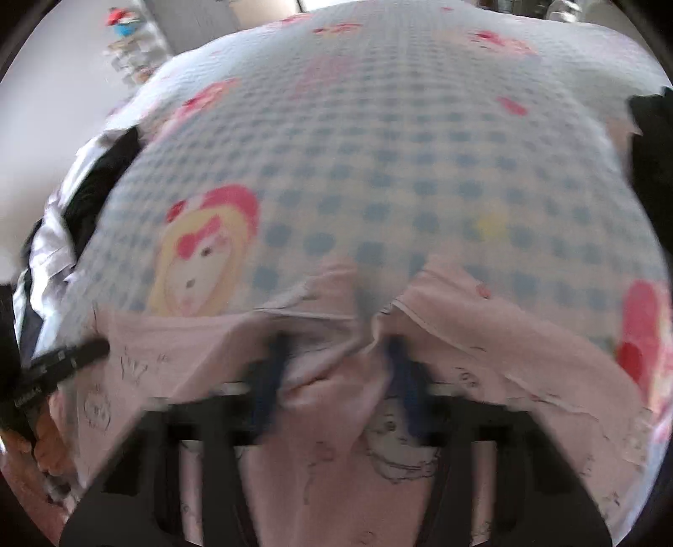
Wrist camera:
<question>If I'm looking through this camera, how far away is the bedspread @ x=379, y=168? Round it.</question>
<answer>The camera is 17 cm from the bedspread @ x=379, y=168.</answer>
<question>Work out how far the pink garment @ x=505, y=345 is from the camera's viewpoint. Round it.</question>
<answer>That's 10 cm.</answer>
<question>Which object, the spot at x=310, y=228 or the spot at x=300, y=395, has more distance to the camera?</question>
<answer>That would be the spot at x=310, y=228.</answer>
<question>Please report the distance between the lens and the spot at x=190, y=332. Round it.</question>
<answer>It's roughly 14 cm from the lens.</answer>
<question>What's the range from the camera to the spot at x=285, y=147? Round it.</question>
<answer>Around 21 cm.</answer>
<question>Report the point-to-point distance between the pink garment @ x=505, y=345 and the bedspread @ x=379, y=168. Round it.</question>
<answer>Approximately 14 cm.</answer>
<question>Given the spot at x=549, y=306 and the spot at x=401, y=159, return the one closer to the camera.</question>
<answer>The spot at x=549, y=306 is nearer.</answer>
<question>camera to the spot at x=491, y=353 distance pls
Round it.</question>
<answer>I'd estimate 10 cm.</answer>
